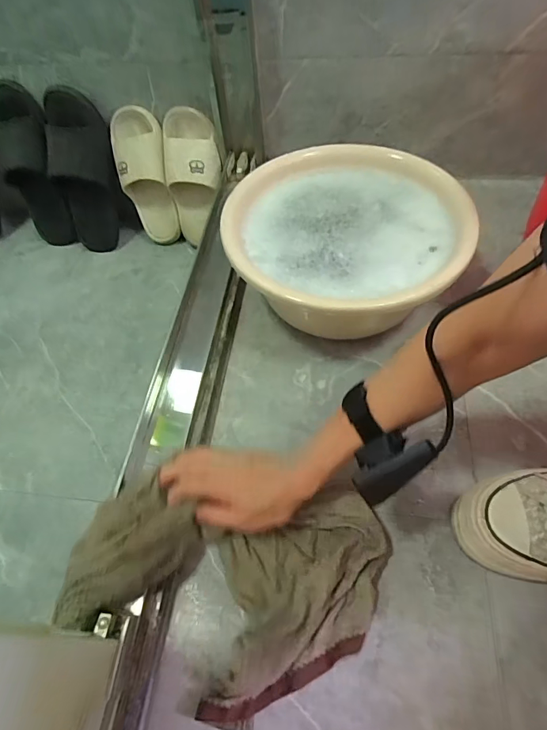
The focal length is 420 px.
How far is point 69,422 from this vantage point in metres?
0.637

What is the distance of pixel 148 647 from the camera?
0.372 metres

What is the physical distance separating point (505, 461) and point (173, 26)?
732mm

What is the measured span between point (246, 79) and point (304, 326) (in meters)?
0.437

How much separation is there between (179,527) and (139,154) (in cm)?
62.8

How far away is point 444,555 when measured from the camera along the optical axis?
1.360 ft

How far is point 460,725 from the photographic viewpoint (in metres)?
0.339

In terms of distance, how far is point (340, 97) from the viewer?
0.668m

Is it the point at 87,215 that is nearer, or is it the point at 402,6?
the point at 402,6

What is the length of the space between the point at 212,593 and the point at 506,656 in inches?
10.59

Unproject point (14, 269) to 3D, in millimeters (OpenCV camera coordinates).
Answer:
(-524, -194, 867)

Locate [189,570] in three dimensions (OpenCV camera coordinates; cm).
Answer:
(-8.4, 20.5, 41.5)

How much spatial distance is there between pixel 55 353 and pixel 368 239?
549 millimetres

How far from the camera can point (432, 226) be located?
528 millimetres

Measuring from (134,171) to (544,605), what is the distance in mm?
826

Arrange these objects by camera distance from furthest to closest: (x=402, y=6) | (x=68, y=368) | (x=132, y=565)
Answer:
(x=68, y=368) → (x=402, y=6) → (x=132, y=565)

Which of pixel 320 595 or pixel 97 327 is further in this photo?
pixel 97 327

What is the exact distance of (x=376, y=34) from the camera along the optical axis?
60.9 centimetres

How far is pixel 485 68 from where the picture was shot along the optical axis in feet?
2.049

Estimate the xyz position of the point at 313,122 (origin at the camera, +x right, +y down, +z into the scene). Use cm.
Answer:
(6.6, -39.9, 70.7)

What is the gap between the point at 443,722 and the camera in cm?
34.1

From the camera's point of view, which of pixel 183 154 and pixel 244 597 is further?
pixel 183 154

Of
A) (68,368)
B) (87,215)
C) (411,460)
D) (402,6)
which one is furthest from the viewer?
(87,215)
